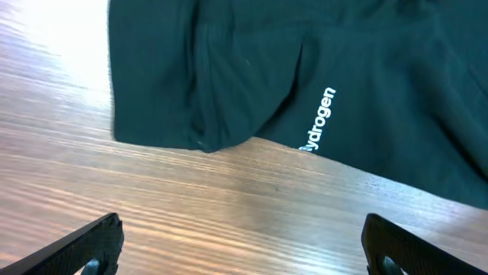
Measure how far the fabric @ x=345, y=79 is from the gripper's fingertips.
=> Approximately 16.5 centimetres.
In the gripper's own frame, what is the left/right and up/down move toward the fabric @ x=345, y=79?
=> Right: 8.5 centimetres / up: 2.5 centimetres.
